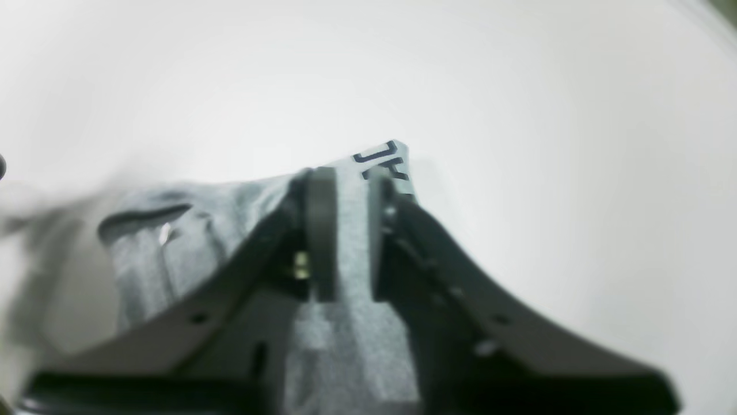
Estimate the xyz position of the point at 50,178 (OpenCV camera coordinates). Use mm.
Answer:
(-256, -23, 251)

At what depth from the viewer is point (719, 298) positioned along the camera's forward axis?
9.52 inches

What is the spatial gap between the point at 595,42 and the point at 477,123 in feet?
0.500

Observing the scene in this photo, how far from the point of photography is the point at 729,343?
0.762 feet

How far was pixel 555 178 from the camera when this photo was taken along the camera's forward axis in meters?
0.265

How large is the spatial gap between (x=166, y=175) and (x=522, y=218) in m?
0.291

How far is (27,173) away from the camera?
25.2cm

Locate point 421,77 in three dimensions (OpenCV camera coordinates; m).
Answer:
(0.048, -0.119, 0.288)

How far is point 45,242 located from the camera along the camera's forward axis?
9.38 inches

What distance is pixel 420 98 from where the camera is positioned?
0.926ft

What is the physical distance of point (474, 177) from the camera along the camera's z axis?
0.866ft

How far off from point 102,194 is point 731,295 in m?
0.504

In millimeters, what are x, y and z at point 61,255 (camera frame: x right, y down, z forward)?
(-234, 36, 237)

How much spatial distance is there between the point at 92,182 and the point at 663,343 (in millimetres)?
459

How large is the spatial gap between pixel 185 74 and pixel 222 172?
4.11 inches

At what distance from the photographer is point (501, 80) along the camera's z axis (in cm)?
28.9

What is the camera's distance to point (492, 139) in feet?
0.898

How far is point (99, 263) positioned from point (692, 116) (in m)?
0.519
